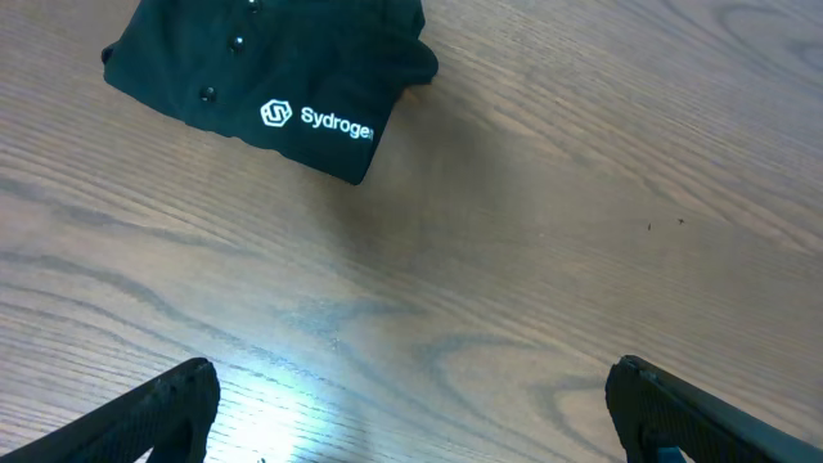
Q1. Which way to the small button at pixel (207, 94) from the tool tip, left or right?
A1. Left.

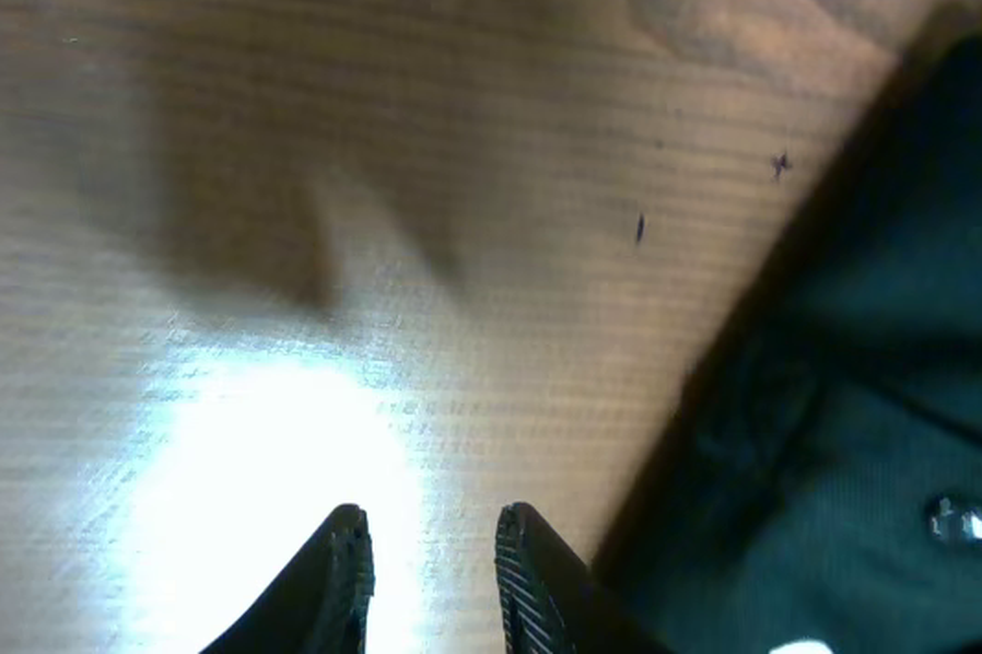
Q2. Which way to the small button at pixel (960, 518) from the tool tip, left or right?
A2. Right.

